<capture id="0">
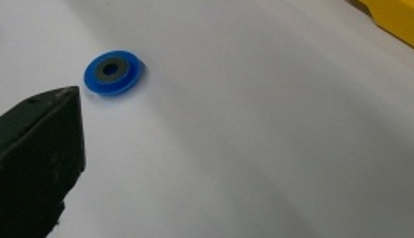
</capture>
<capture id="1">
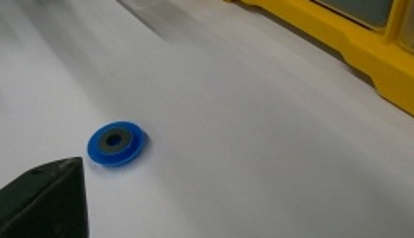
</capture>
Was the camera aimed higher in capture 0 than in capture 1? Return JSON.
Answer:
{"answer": "no"}
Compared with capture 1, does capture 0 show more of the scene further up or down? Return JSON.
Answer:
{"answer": "down"}
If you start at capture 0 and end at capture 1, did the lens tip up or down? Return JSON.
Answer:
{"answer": "up"}
